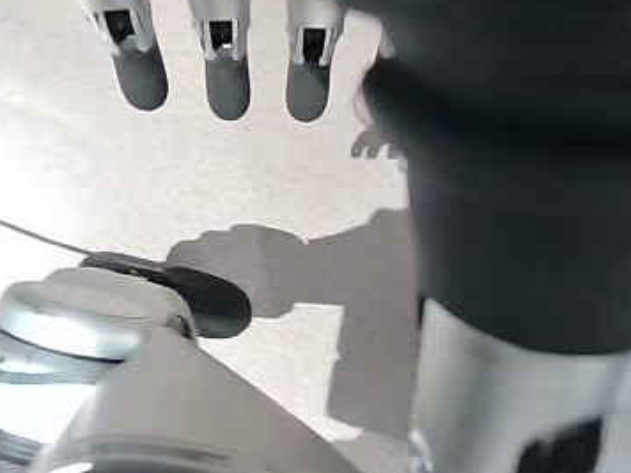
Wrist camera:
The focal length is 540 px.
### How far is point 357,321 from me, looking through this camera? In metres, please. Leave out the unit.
0.665

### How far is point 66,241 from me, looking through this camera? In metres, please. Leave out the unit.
0.569

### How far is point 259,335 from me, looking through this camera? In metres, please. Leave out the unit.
0.634

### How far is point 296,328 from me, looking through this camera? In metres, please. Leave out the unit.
0.645

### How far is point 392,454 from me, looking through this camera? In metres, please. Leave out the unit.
0.671

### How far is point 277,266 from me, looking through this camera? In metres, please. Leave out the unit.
0.641

